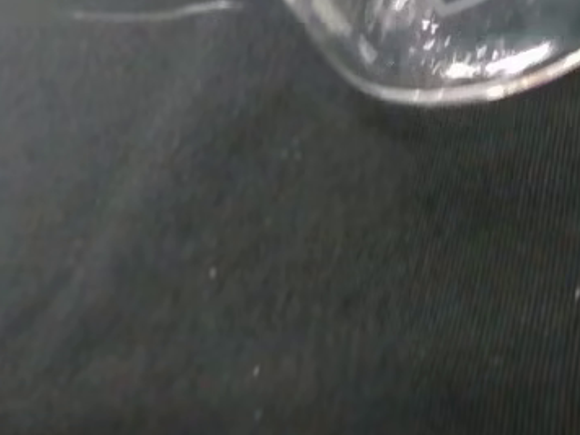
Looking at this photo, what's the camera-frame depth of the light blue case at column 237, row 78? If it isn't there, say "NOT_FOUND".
NOT_FOUND
